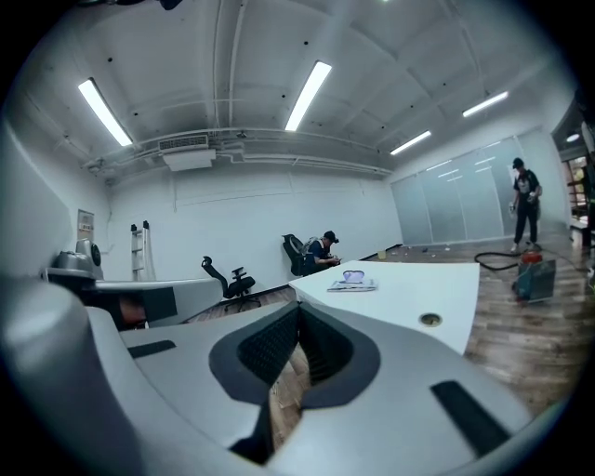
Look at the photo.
does the pack at (353, 282) sit closer to the lens than the table at (418, 291) does
Answer: Nope
Say which is nearer to the lens: point (256, 110) or point (346, 191).
Answer: Point (256, 110)
Hey, which is nearer the camera, point (366, 148) or point (421, 251)?
Answer: Point (421, 251)
how far is the table at (418, 291) from the pack at (353, 282) in real life
I need it in meters.
Answer: About 0.26 m
Tell me how far it is between point (356, 176) and point (236, 152). I need it in meters.
Answer: About 3.34 m
More than 7.8 m between the camera and point (356, 176)?
Answer: Nope
Give the depth of point (236, 152) relative to the camera. I need it in meters.
Answer: About 2.19 m
